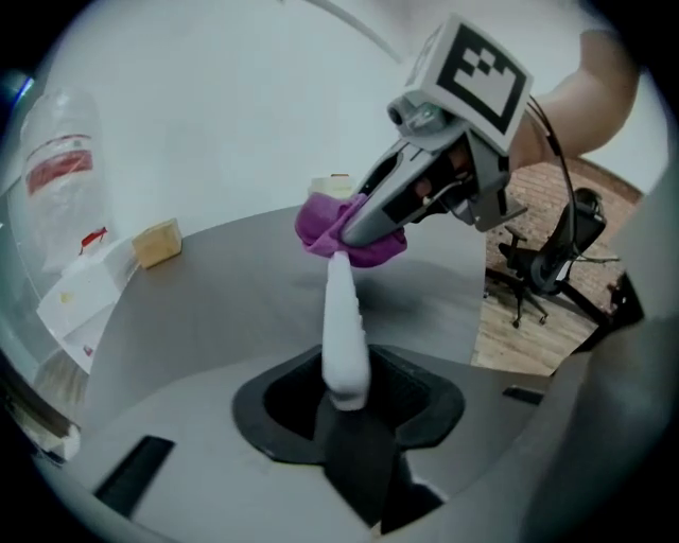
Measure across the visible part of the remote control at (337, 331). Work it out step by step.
Real span ≈ 2.5 cm
Endpoints: (323, 331), (364, 331)
Span in pixels = 364 − 323 = 41 px
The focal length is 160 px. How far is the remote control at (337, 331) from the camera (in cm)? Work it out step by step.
Distance from the camera = focal length × real span / span in pixels = 160 × 2.5 / 41 = 9.8 cm
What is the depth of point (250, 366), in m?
0.10
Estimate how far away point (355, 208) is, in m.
0.14
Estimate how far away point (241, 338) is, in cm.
12.2
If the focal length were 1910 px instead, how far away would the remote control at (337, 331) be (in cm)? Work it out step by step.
Distance from the camera = focal length × real span / span in pixels = 1910 × 2.5 / 41 = 116.5 cm
